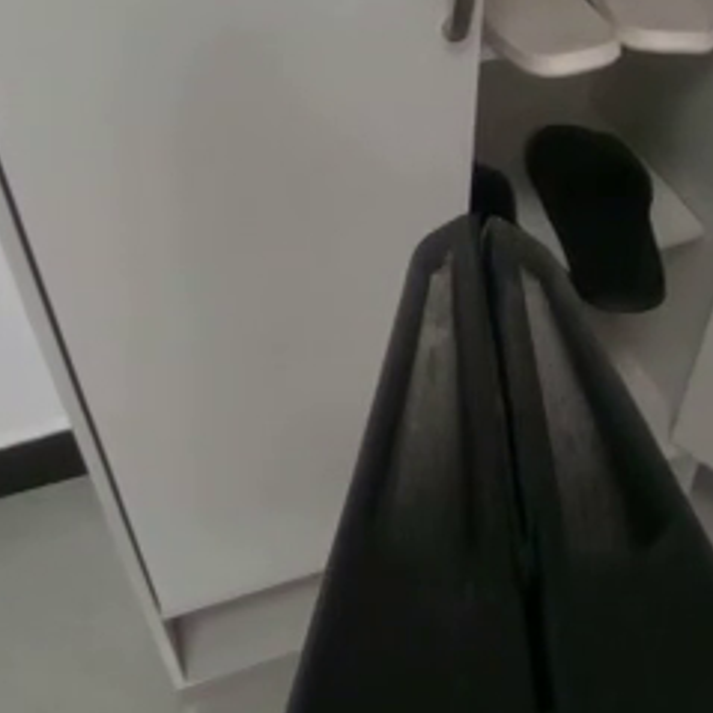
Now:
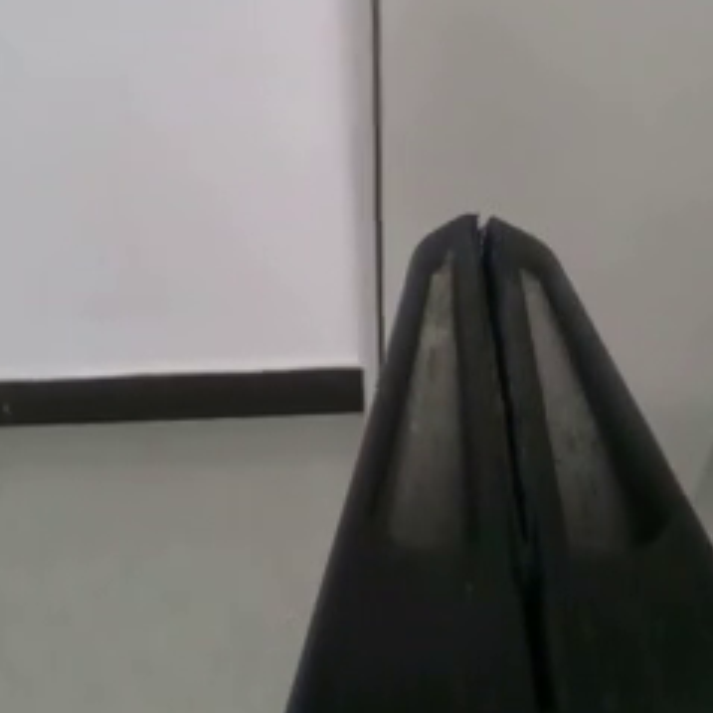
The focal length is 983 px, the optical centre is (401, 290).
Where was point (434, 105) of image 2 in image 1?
[50, 157]
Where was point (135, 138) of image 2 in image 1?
out of view
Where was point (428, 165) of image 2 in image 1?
[65, 218]
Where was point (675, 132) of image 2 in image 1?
[317, 138]
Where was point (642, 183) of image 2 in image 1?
[300, 193]
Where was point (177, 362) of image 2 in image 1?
out of view
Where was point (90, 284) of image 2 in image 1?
out of view
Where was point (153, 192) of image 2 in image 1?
out of view
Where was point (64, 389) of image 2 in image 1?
out of view
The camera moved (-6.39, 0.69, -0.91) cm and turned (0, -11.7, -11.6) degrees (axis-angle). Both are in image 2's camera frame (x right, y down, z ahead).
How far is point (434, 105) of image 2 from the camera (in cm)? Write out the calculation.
In image 1: (50, 157)
Lens distortion: small
Without the rotation = (50, 157) rotated by (0, 11.7, 11.6) degrees = (294, 118)
Disparity in x = 294 - 434 = -140 px
Pixels from centre = 294 - 401 = -107 px
Depth = (focal length · move right - pixels from centre · move ahead) / disparity = (983 · (-6.39) - (-107) · (-0.91)) / (-140) = (-6281.37 - 97.37) / (-140) = -6378.74 / (-140) = 45.6 cm
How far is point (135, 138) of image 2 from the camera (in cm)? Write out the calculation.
In image 1: out of view, so can't triangulate
Depth by eye ≈ 79.2 cm
